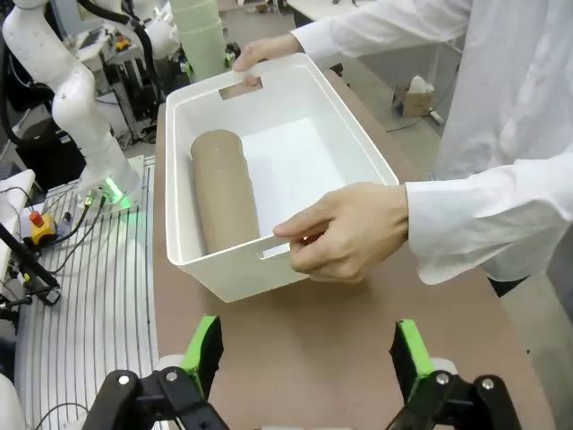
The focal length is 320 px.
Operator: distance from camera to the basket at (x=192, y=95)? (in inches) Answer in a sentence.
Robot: Looking through the camera, the basket at (x=192, y=95) is about 21 in away.
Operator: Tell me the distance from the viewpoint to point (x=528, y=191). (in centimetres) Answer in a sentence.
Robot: The distance from the camera to point (x=528, y=191) is 27 cm.
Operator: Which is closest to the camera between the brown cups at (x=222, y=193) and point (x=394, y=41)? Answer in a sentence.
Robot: Comparing the brown cups at (x=222, y=193) and point (x=394, y=41), the smaller distance from the camera belongs to the brown cups at (x=222, y=193).
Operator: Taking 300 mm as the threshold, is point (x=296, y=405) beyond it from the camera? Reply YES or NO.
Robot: YES
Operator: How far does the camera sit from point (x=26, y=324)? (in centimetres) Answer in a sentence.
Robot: From the lens, point (x=26, y=324) is about 64 cm away.
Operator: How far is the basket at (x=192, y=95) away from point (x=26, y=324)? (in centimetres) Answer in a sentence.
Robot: The distance of the basket at (x=192, y=95) from point (x=26, y=324) is about 75 cm.
